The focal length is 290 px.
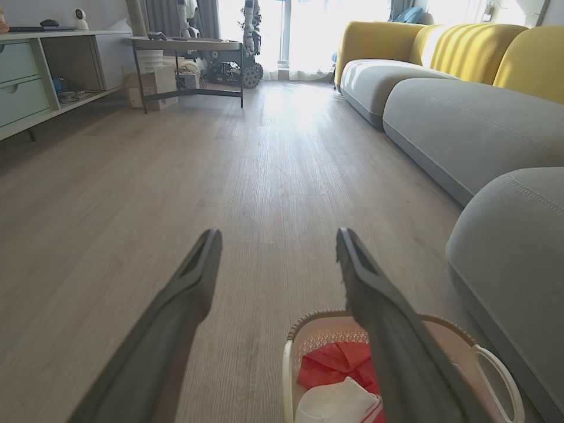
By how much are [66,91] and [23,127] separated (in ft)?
1.904

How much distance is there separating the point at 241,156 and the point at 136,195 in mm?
550

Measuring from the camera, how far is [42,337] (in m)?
0.590

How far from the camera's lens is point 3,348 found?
0.564 metres

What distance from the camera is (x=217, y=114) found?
216.9 centimetres

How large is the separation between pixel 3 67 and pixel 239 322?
144.5 cm

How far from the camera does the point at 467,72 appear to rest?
181.3cm

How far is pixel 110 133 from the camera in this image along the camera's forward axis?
1.717 metres

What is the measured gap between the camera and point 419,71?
5.818 ft

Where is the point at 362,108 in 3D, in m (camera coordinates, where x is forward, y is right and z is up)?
(2.075, 0.592, 0.756)

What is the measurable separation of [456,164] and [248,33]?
2.849 metres

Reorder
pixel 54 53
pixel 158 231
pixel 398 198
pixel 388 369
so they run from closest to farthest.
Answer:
pixel 388 369 → pixel 158 231 → pixel 398 198 → pixel 54 53

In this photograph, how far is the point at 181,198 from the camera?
1077 mm

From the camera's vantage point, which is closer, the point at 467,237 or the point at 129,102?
the point at 467,237

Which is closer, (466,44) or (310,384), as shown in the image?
(310,384)

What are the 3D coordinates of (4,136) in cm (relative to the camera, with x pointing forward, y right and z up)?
(117.5, -117.9, 31.8)

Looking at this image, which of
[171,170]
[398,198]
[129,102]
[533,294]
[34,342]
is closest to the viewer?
[533,294]

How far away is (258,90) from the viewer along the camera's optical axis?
3068mm

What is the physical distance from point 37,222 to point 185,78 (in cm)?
213.9

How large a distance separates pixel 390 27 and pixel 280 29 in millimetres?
1582

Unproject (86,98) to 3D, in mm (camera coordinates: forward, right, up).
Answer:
(1682, -1177, 676)

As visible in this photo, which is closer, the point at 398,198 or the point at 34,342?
the point at 34,342

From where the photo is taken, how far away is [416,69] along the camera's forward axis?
1812mm
